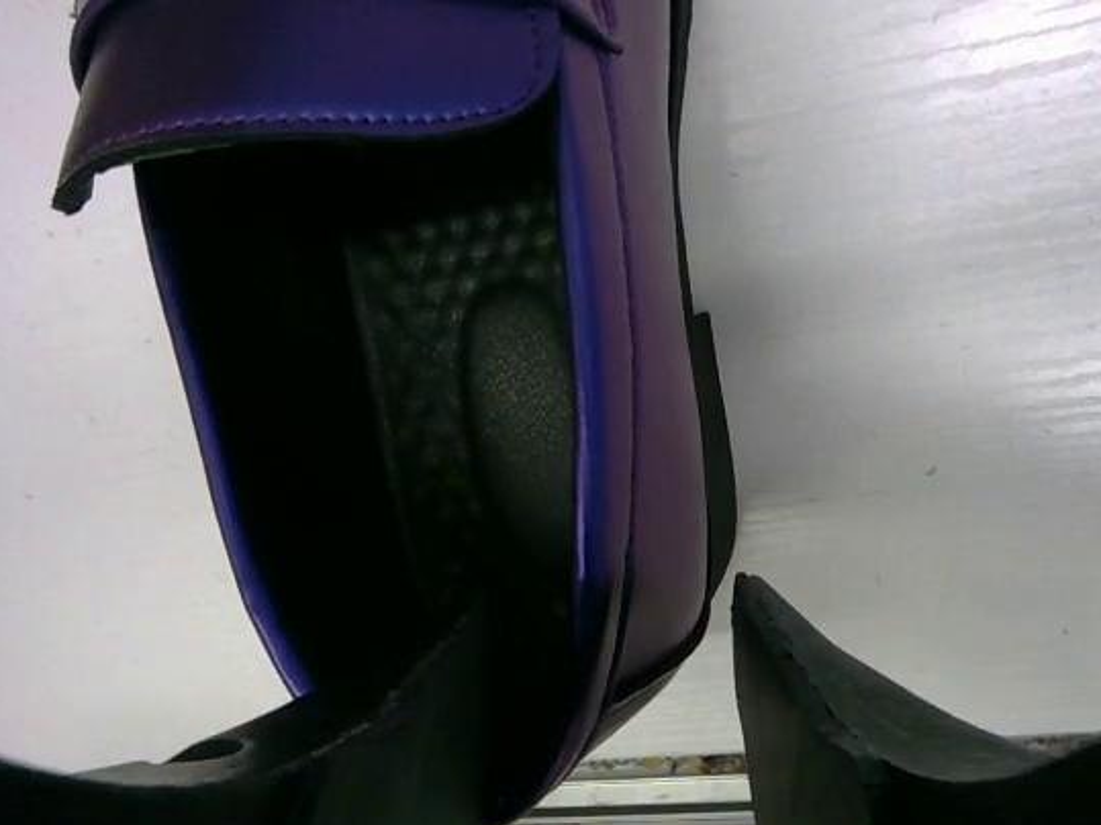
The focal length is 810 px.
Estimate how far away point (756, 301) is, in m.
0.196
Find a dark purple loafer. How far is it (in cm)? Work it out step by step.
Location: (444, 346)
Opposite edges: (195, 418), (715, 370)
Size in pixels = √((715 - 195)² + (418 - 370)²) = 522 px
Actual size ≈ 11.5 cm
Depth = focal length × actual size / size in pixels = 810 × 11.5 / 522 = 17.8 cm
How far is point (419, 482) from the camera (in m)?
0.184
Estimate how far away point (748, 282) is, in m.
0.195
